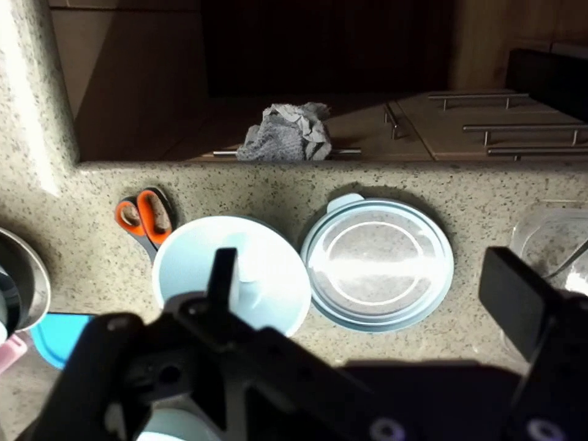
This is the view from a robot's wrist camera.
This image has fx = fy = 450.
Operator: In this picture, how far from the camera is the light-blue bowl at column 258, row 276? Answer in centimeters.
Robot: 57.8 cm
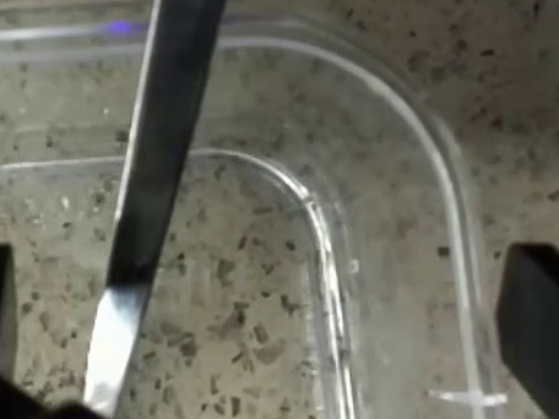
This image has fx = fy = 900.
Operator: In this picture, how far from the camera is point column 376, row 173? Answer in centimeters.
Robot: 23.4 cm
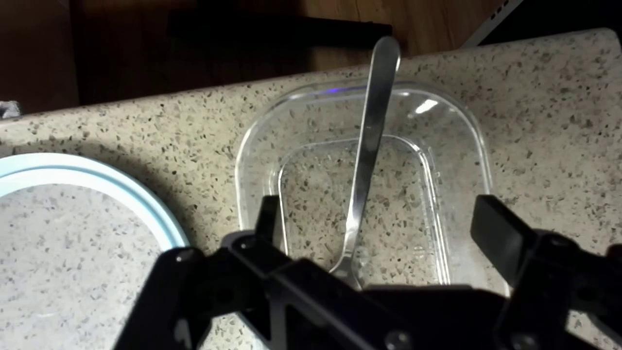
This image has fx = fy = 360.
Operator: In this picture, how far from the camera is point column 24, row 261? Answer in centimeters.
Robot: 22.4 cm
